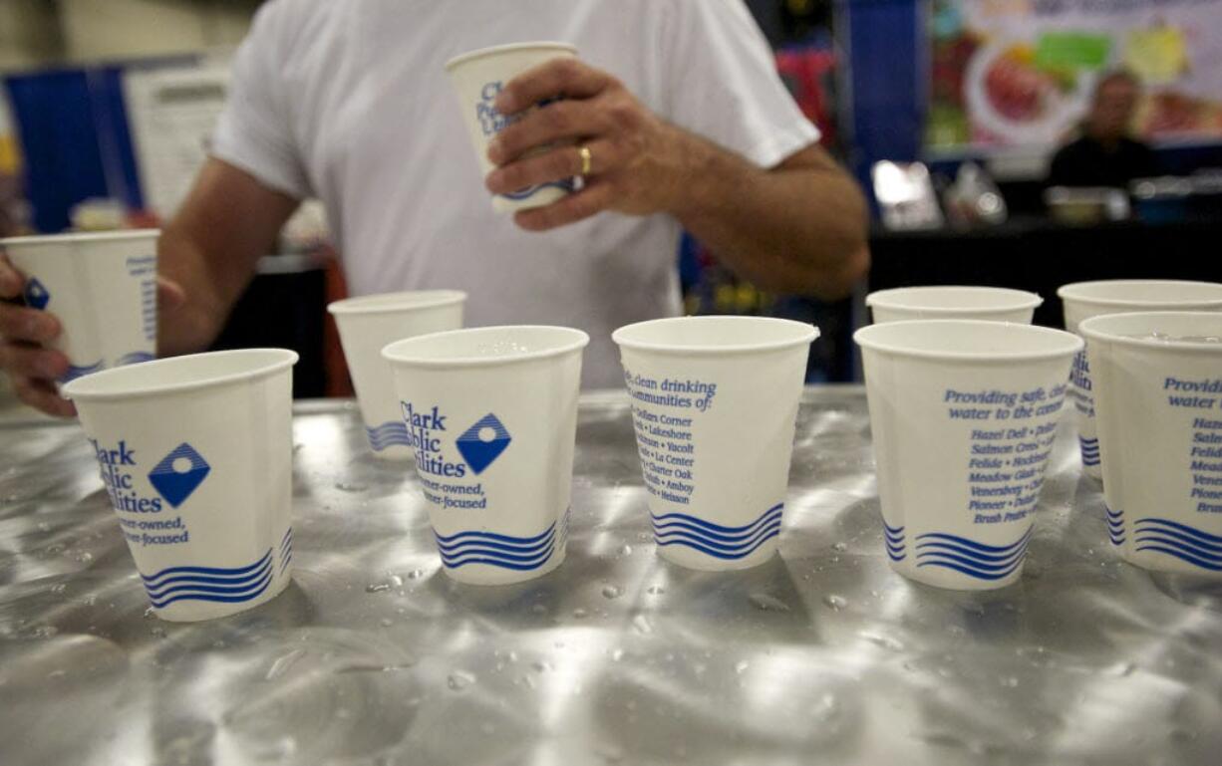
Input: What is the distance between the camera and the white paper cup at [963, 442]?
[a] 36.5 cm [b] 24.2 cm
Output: [a]
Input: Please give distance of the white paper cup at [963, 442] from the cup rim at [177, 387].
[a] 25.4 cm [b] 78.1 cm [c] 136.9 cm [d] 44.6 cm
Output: [a]
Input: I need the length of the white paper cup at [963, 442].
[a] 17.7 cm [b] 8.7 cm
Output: [b]
